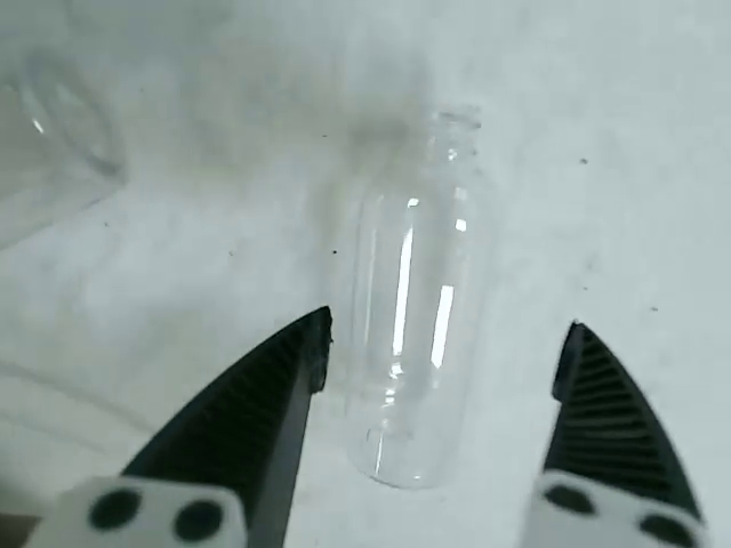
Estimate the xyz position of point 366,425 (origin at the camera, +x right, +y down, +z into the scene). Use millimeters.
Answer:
(-5, 59, 202)

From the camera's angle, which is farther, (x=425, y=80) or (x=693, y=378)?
(x=693, y=378)

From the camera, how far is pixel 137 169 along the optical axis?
0.160m

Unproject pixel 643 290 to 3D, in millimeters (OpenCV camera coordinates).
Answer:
(98, 6, 191)

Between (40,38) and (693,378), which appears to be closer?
(40,38)

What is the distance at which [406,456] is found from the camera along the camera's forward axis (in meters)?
0.209

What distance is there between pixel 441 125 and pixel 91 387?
15.2 cm

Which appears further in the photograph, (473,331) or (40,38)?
(473,331)

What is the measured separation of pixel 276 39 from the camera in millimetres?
150

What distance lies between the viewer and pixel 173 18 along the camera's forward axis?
0.480 feet

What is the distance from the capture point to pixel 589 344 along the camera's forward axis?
0.387 ft

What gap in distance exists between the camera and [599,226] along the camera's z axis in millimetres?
180

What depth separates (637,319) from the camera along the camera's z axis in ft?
0.641

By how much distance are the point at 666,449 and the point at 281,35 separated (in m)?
0.140

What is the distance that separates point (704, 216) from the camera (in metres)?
0.181

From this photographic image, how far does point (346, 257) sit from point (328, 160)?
0.033m

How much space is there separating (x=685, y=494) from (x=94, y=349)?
0.177 metres

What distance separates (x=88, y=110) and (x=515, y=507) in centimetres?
22.1

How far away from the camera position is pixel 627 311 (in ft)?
0.635

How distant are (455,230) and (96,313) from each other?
12.5cm

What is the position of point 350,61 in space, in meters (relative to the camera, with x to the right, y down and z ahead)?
(-0.008, -0.063, 0.153)
